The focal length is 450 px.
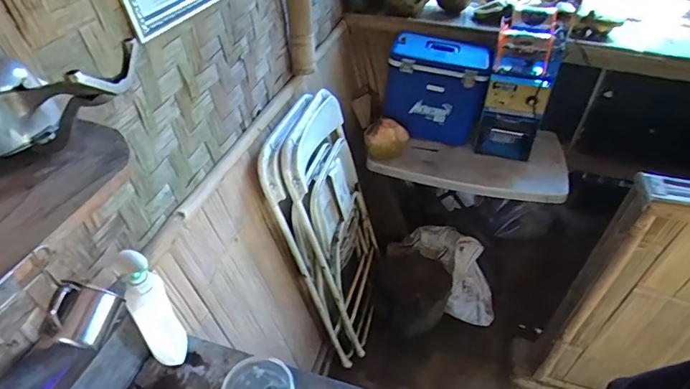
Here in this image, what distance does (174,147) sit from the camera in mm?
936

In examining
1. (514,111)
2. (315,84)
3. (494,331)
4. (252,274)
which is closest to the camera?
(252,274)

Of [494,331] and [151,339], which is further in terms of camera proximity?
[494,331]

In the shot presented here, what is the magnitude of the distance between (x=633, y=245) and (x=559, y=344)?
0.474 meters

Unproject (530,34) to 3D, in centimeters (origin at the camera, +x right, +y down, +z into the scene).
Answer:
(61.3, -53.0, 147.2)

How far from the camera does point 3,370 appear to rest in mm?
616

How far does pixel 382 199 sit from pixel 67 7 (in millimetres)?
1302

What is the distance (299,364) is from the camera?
1438mm

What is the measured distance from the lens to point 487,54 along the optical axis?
62.71 inches

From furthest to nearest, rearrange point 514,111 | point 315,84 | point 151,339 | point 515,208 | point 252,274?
1. point 515,208
2. point 514,111
3. point 315,84
4. point 252,274
5. point 151,339

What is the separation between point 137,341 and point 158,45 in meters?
0.545

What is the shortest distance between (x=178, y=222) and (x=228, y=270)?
0.706ft

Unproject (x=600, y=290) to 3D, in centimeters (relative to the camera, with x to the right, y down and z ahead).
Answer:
(73.6, 27.6, 128.1)

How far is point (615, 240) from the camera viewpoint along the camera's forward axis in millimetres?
1200

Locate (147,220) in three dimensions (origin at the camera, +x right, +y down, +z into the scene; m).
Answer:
(-0.386, 0.051, 0.869)

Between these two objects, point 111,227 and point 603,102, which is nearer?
point 111,227

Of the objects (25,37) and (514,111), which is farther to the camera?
(514,111)

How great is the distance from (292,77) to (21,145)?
3.212 ft

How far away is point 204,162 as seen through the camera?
1028 millimetres

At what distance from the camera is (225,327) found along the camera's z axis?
3.551ft

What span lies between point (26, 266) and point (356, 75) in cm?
157.1

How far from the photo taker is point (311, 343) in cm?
152.4

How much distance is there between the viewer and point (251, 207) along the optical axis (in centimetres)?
121.7
